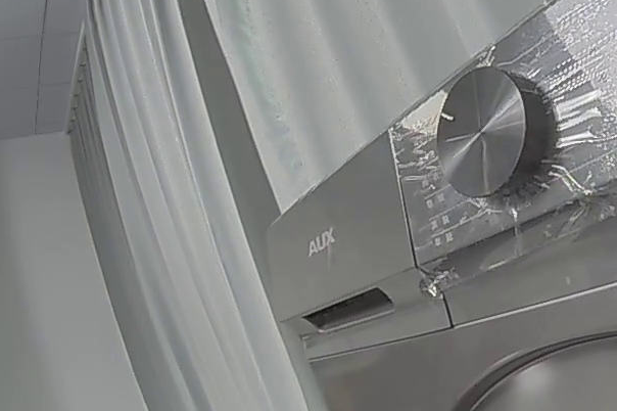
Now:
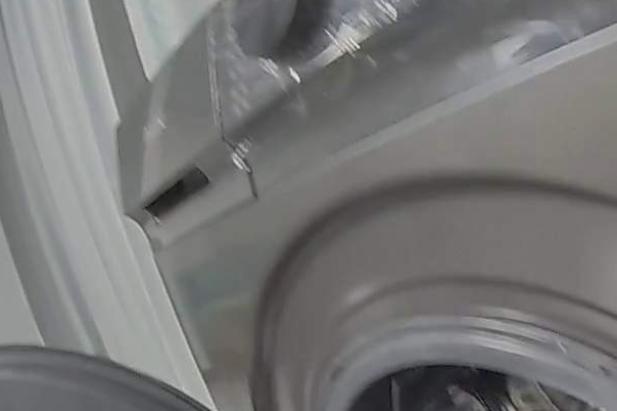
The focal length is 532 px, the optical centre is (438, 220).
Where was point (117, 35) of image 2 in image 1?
[229, 116]
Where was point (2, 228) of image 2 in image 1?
[109, 295]
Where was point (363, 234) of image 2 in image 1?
[573, 368]
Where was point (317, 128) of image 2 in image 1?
[532, 266]
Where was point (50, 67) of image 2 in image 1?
[162, 147]
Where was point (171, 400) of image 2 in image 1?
out of view
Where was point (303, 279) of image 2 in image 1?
[495, 404]
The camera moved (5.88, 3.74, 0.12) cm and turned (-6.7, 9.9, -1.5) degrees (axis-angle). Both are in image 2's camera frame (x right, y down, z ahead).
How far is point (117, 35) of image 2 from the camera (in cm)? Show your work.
Same point in image 1: (229, 116)
Lens distortion: too large to triangulate
Depth ≈ 127.3 cm
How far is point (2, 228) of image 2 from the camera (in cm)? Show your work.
Same point in image 1: (109, 295)
Lens distortion: too large to triangulate
Depth ≈ 308.7 cm
